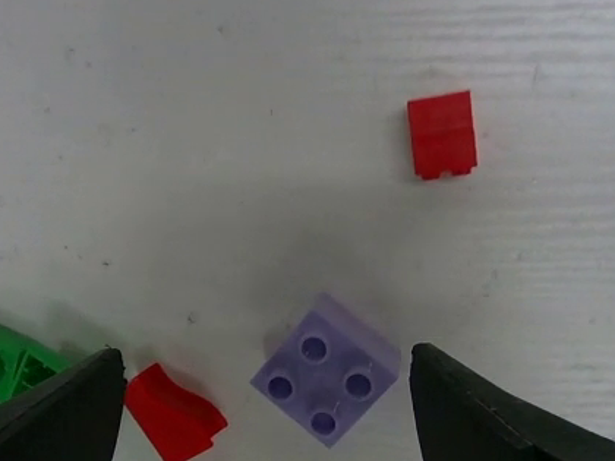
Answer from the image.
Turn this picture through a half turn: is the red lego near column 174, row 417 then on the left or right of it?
right
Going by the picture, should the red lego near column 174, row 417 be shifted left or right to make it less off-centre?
right
